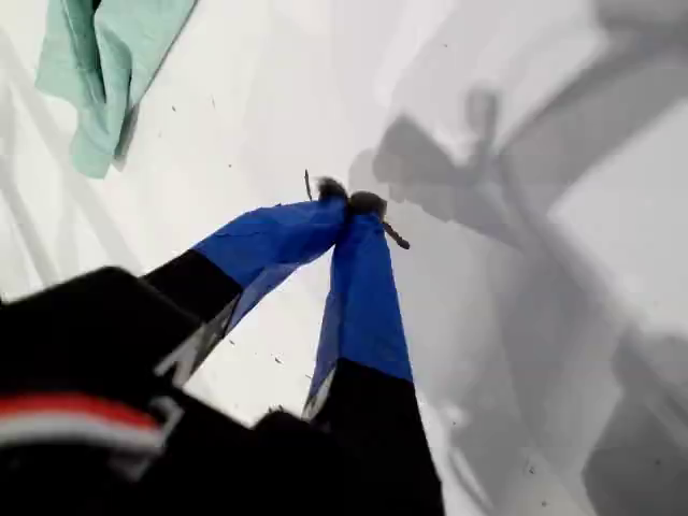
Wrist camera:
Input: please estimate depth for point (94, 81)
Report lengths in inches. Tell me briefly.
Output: Depth: 12.4 in.
